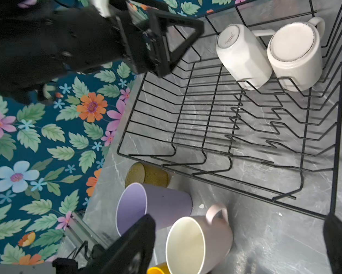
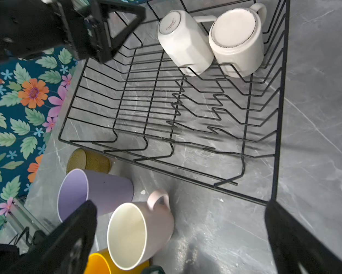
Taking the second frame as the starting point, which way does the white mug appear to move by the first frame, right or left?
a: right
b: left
a

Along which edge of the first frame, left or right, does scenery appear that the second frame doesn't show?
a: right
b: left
b

